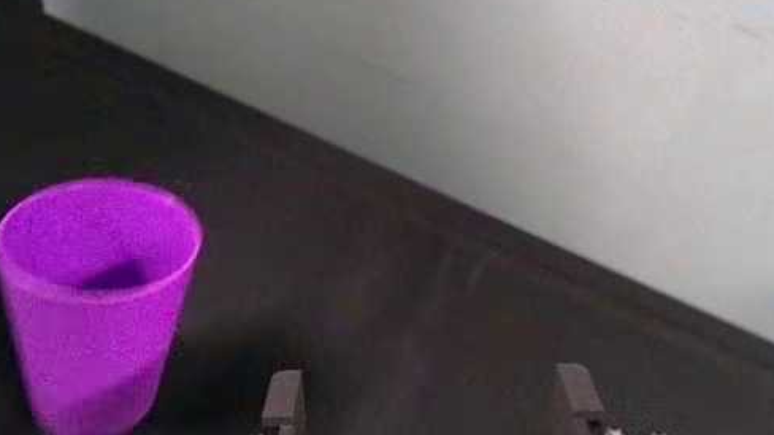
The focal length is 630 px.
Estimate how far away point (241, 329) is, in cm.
30.2
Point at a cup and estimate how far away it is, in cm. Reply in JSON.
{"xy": [94, 302], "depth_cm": 18.4}
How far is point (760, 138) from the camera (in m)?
0.627
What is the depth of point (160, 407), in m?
0.256
